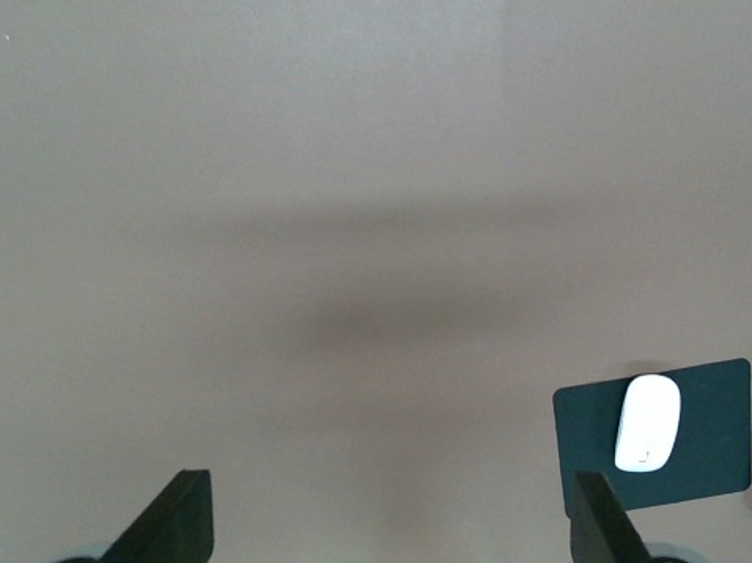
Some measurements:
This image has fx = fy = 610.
Measured side to side, is the white mouse located at (652,409) larger than 3 centimeters?
A. Yes
B. No
Answer: A.
What depth would a depth sensor at the camera report for the white mouse located at (652,409)?
A. 61.5 centimeters
B. 96.0 centimeters
Answer: A.
